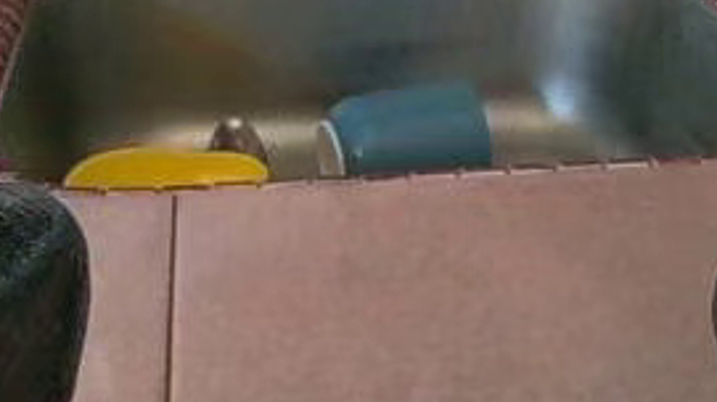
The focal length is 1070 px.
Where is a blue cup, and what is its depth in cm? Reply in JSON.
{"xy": [406, 125], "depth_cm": 64.8}
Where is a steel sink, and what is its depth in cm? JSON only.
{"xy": [400, 46], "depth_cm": 72.8}
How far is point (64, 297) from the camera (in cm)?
9.6
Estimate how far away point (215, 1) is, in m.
0.69
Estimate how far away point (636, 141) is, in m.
0.69
